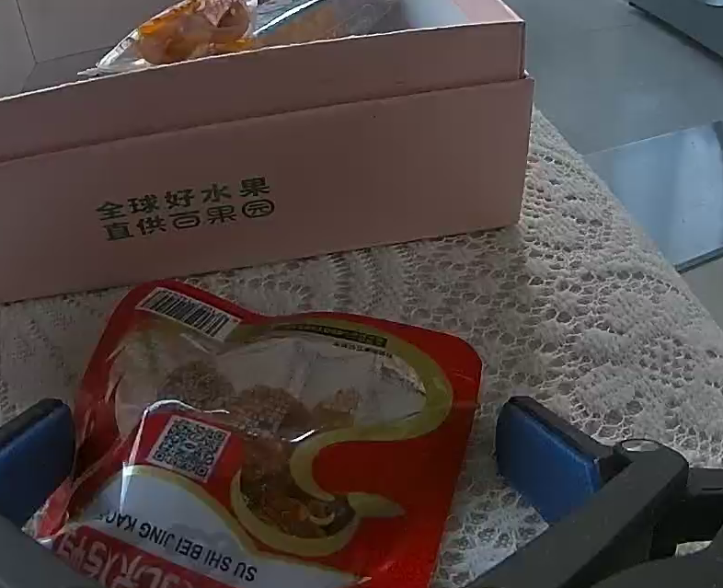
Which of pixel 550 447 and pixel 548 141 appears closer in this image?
pixel 550 447

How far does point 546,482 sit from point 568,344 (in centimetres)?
7.2

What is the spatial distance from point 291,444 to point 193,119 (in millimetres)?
89

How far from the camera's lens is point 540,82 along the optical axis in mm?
1360

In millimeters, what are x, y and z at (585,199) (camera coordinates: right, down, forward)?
(76, -31, 222)

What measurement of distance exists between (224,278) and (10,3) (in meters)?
0.210

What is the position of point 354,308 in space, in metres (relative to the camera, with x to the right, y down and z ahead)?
(-0.002, 0.004, 0.191)

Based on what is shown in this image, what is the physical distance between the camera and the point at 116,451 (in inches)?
4.86

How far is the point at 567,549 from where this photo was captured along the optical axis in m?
0.070

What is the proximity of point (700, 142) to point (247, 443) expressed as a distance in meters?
1.289

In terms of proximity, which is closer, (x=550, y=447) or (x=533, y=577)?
(x=533, y=577)

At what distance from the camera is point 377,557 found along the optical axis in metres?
0.117

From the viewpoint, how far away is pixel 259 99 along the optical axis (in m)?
0.168

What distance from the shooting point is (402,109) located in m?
0.176

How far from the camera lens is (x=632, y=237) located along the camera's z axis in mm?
207

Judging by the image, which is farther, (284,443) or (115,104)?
(115,104)

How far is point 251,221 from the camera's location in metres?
0.191

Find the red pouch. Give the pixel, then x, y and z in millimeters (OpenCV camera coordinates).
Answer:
[275,433], at (-16, 27, 128)
